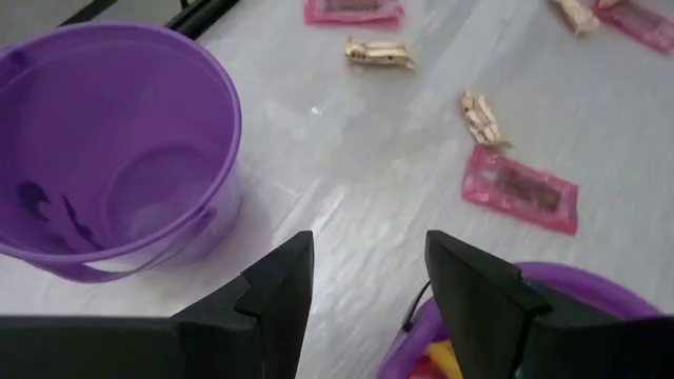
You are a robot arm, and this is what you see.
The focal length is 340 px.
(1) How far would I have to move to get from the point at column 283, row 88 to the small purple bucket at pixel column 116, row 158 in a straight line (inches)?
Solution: 6.3 inches.
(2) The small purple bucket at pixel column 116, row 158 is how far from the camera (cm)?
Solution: 27.0 centimeters.
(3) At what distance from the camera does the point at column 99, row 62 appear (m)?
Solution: 0.214 meters.
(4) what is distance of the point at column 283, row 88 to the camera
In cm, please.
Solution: 33.7 centimeters.
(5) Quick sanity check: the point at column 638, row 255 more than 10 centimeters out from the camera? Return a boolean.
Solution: True
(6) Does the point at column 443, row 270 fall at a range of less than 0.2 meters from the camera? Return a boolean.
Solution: True
